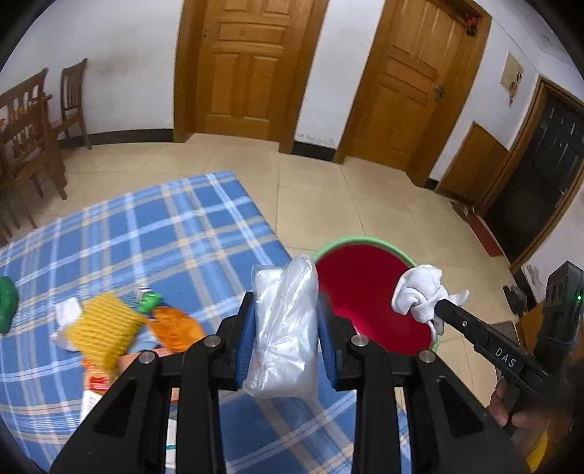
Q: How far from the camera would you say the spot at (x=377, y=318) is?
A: Depth: 0.46 meters.
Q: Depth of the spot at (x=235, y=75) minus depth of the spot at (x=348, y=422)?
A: It's 1.21 meters deeper.
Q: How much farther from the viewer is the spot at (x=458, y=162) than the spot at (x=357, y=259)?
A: 1.25 meters more distance.
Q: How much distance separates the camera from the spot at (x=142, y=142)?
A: I'd estimate 1.51 meters.
